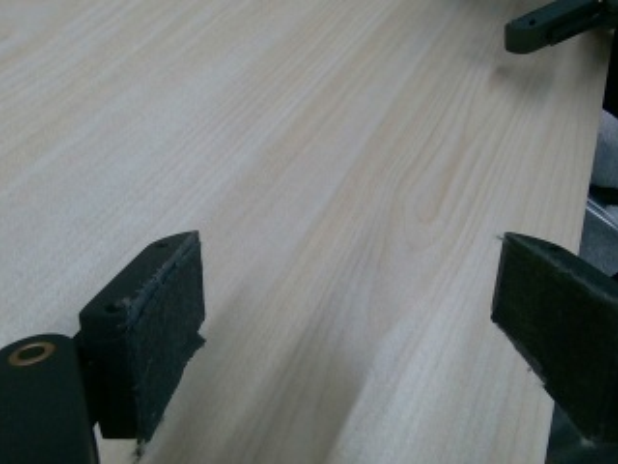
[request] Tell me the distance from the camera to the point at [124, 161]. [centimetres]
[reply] 14
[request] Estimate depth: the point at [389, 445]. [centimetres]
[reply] 12
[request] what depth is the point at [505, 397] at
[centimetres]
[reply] 14
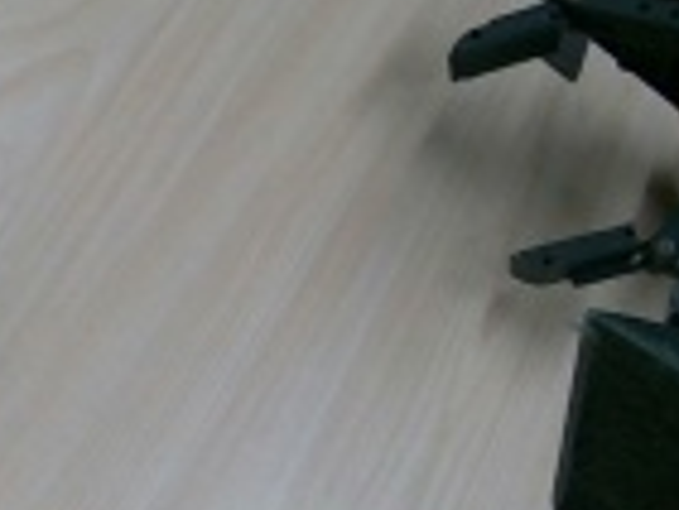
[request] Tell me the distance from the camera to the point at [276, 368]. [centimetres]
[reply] 33
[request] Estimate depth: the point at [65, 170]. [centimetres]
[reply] 32
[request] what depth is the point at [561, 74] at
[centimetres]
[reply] 51
